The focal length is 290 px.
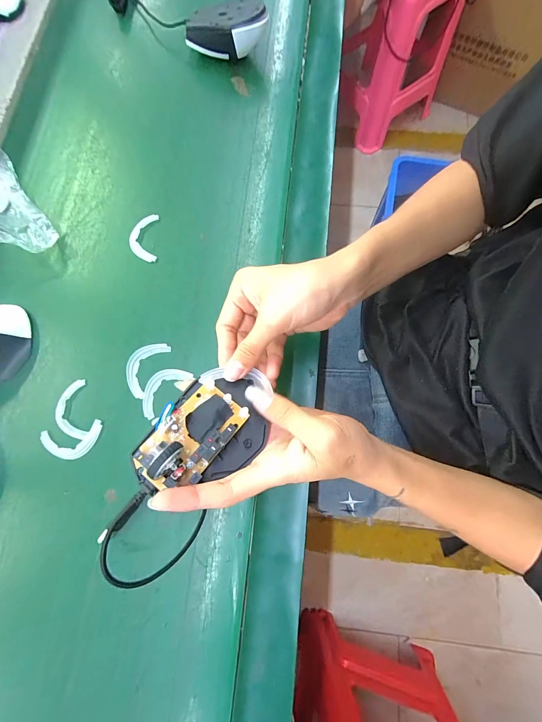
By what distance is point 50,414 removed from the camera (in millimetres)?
314

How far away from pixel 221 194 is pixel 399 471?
36.2 cm

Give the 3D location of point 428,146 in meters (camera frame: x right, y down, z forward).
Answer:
(0.690, -0.940, 1.286)

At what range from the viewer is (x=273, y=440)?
0.764 ft

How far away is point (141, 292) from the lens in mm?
345

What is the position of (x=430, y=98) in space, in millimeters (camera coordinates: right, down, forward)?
(661, -1087, 1217)

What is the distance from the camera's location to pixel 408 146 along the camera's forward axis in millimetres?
1287

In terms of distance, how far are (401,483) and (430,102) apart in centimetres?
165.0

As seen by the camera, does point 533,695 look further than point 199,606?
Yes

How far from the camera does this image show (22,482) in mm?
299

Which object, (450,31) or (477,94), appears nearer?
(450,31)

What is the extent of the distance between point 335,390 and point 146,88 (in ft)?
1.689

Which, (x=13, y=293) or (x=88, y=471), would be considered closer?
(x=88, y=471)

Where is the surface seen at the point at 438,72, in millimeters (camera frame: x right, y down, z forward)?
(634, -1095, 1114)

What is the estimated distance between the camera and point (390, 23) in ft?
2.918

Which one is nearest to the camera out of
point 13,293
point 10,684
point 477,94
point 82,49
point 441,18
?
point 10,684

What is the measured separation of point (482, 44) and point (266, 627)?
1764 mm

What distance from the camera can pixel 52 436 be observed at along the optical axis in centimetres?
30.7

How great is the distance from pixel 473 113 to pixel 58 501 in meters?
1.909

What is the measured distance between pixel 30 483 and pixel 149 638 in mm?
188

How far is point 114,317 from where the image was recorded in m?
0.338

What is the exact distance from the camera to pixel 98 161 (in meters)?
0.383

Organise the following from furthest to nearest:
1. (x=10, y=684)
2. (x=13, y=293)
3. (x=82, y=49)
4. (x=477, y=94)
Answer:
(x=477, y=94), (x=82, y=49), (x=13, y=293), (x=10, y=684)
